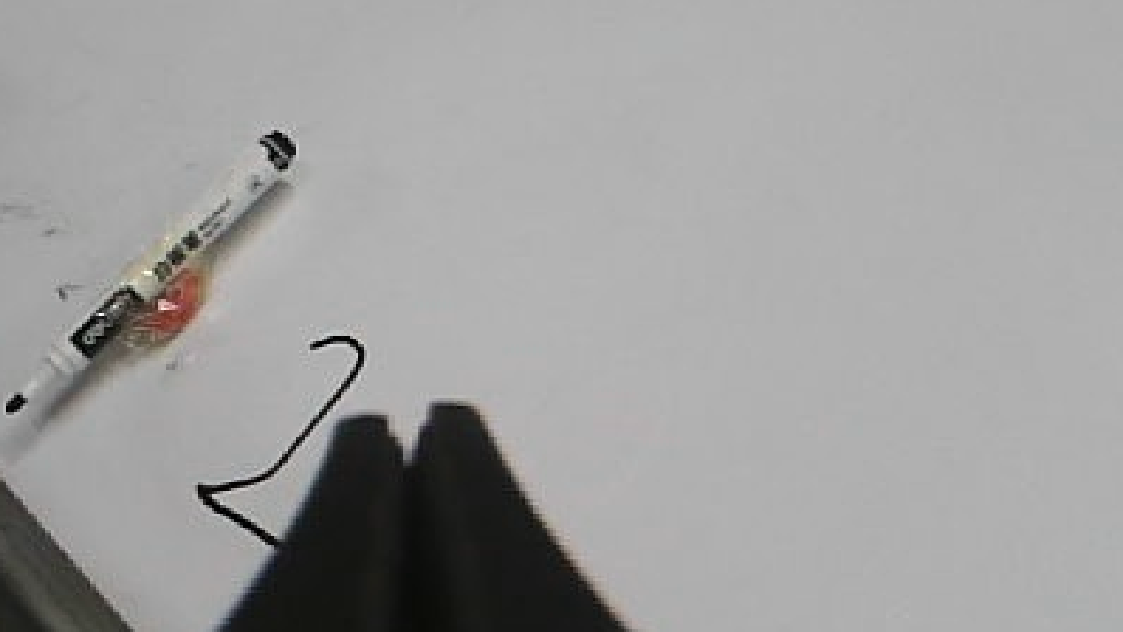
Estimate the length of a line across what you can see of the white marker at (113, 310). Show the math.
Real size ≈ 13.6 cm
Opposite edges: (10, 412), (289, 140)
Size in pixels = √((289 − 10)² + (412 − 140)²) = 390 px
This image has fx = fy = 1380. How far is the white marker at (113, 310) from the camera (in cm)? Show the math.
Distance = focal length × real size ÷ size in pixels = 1380 × 13.6 ÷ 390 = 48.1 cm
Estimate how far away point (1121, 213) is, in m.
0.400
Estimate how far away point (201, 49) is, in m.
0.598
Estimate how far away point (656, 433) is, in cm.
40.9
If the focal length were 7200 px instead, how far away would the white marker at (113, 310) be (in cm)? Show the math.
Distance = focal length × real size ÷ size in pixels = 7200 × 13.6 ÷ 390 = 251.1 cm
